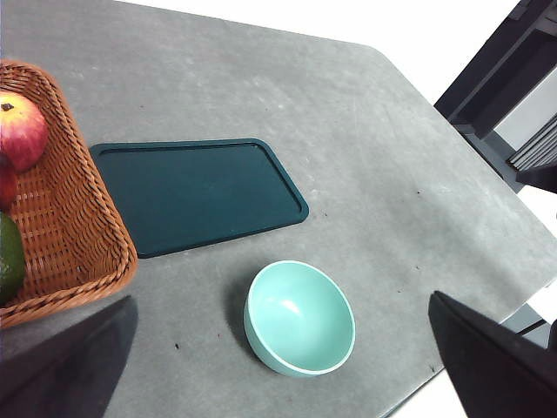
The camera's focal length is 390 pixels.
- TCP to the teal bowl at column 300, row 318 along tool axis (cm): 27
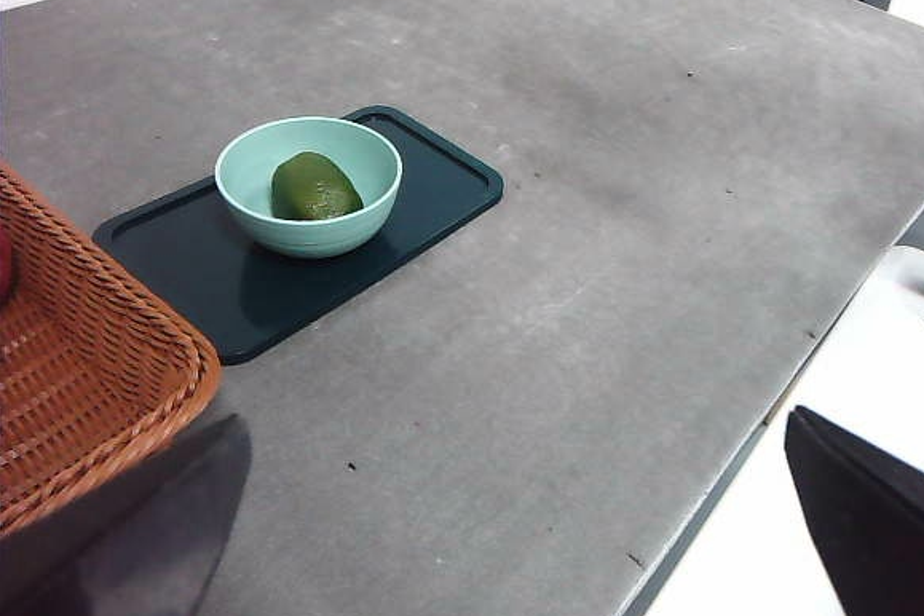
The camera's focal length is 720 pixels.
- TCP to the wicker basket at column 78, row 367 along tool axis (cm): 26
